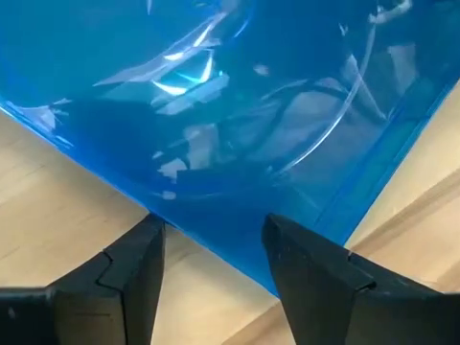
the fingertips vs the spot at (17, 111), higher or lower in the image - lower
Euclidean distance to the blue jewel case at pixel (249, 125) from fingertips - 44 mm
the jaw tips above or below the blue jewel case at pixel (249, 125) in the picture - below
